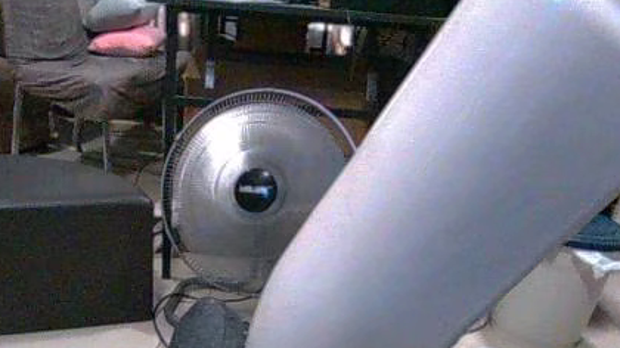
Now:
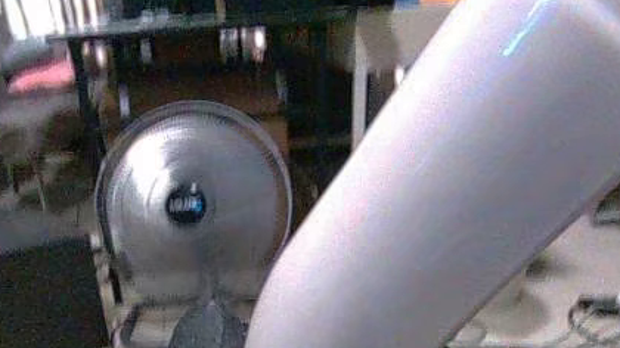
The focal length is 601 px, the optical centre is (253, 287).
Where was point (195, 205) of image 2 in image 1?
[265, 192]
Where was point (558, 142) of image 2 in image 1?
moved
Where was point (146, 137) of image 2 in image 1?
[226, 115]
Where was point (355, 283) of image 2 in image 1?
moved
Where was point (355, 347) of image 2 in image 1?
moved
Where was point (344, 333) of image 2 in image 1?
moved
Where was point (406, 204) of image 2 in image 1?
moved
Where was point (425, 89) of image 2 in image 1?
on the gripper
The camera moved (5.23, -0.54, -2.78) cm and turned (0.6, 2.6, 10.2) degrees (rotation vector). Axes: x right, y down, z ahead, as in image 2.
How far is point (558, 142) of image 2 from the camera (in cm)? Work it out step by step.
In image 1: it moved, so can't triangulate
Estimated depth ≈ 6.2 cm
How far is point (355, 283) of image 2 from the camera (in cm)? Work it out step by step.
In image 1: it moved, so can't triangulate
Estimated depth ≈ 6.7 cm
